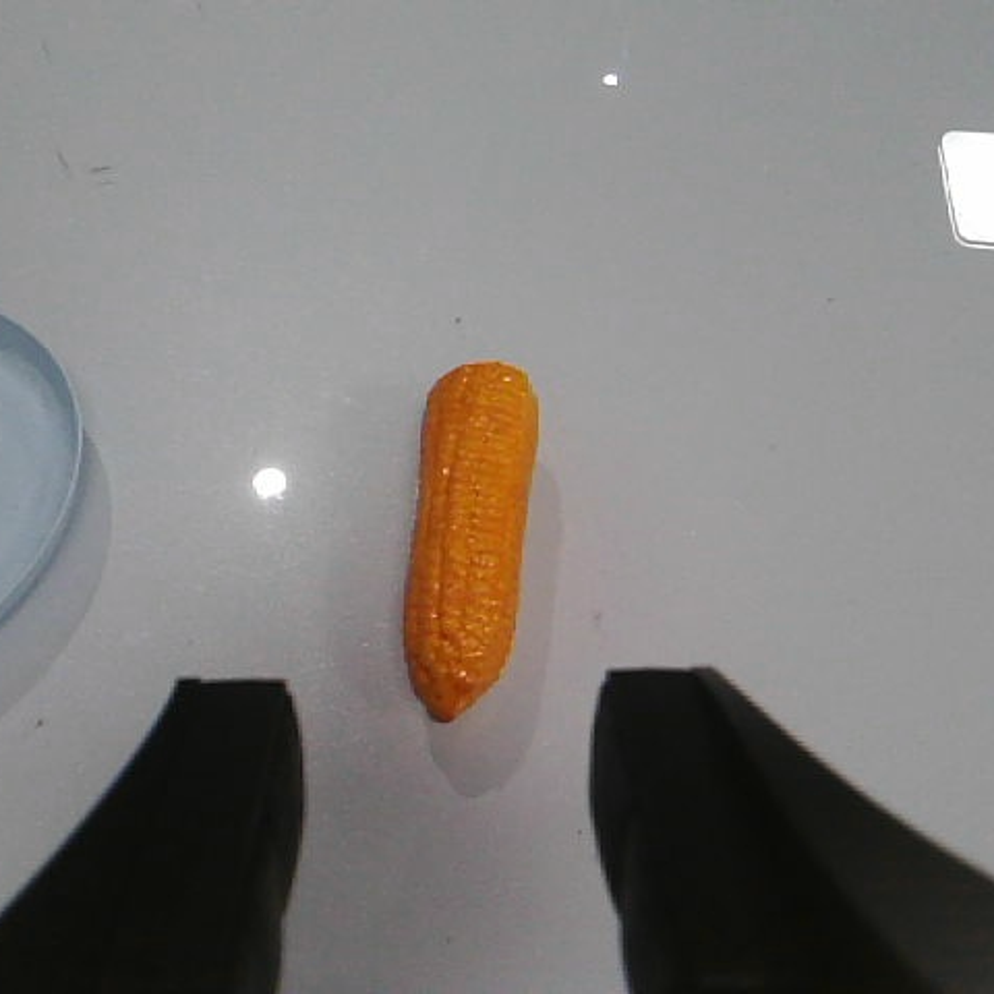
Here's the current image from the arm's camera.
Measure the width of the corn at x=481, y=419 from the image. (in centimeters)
My estimate is 3.8 cm.

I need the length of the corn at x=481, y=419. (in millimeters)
Roughly 132 mm at its longest.

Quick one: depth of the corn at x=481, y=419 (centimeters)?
Roughly 36.6 cm.

